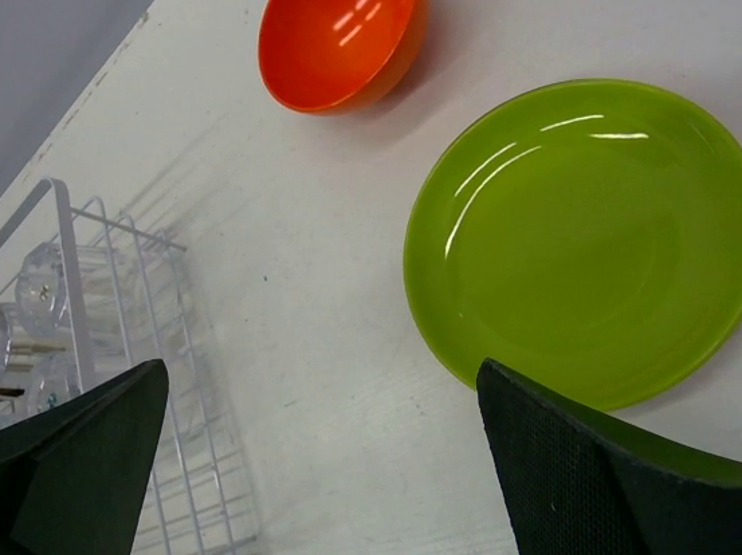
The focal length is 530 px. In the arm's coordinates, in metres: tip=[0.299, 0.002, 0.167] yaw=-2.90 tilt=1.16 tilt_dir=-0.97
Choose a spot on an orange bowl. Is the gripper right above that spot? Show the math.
Orange bowl: at (340, 30)
Spot straight below the gripper: (513, 364)
Gap right in the picture ≈ -0.086 m
Gap up in the picture ≈ 0.211 m
Picture right, in the arm's axes = (cos(yaw), sin(yaw)) = (cos(-2.90), sin(-2.90)) = (-0.971, -0.239)
Picture up, in the arm's axes = (-sin(yaw), cos(yaw)) = (0.239, -0.971)
Move = gap right * picture right + gap up * picture up = -0.086 * (-0.971, -0.239) + 0.211 * (0.239, -0.971) = (0.134, -0.184) m
Goal = tip + move = (0.299, 0.002) + (0.134, -0.184) = (0.433, -0.182) m
Length of the move = sqrt(0.134^2 + (-0.184)^2) = 0.228 m
Lined up (within 0.02 m)? 0.228 >= 0.02, so no
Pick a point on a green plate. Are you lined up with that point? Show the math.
Green plate: at (581, 231)
Spot straight below the gripper: (513, 364)
Gap right in the picture ≈ 0.039 m
Gap up in the picture ≈ 0.061 m
Picture right, in the arm's axes = (cos(yaw), sin(yaw)) = (cos(-2.90), sin(-2.90)) = (-0.971, -0.239)
Picture up, in the arm's axes = (-sin(yaw), cos(yaw)) = (0.239, -0.971)
Move = gap right * picture right + gap up * picture up = 0.039 * (-0.971, -0.239) + 0.061 * (0.239, -0.971) = (-0.023, -0.069) m
Goal = tip + move = (0.299, 0.002) + (-0.023, -0.069) = (0.276, -0.067) m
Length of the move = sqrt((-0.023)^2 + (-0.069)^2) = 0.073 m
Lined up (within 0.02 m)? 0.073 >= 0.02, so no
